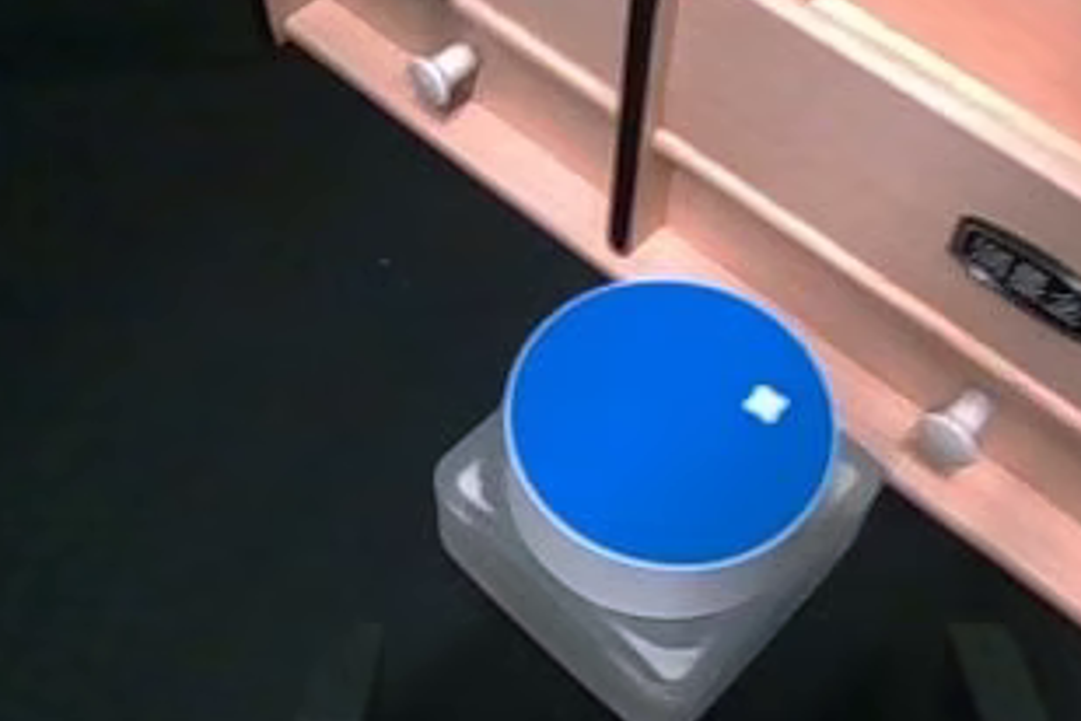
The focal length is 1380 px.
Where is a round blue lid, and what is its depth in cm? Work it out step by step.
Location: (666, 404)
Endpoints: (509, 423), (834, 423)
Apparent size = 834 - 509 = 325 px
Real size ~ 5.2 cm
Distance from the camera = focal length * real size / apparent size = 1380 * 5.2 / 325 = 22.1 cm
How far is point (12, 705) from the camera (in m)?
0.241
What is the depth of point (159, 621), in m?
0.251
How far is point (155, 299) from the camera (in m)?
0.294
